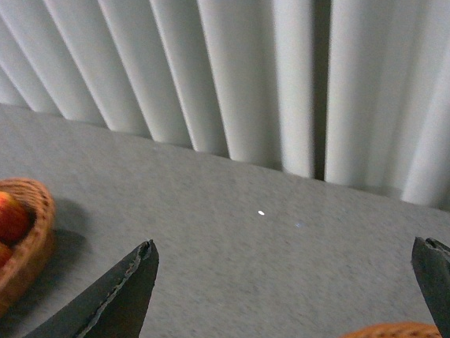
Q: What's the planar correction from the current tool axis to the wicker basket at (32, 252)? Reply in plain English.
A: The planar move that aligns the end effector with the wicker basket at (32, 252) is 26.9 centimeters left and 19.6 centimeters down.
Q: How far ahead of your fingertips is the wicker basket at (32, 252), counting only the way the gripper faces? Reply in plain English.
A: The wicker basket at (32, 252) lies ahead of the gripper tips, along the gripper axis, by 20.1 centimeters.
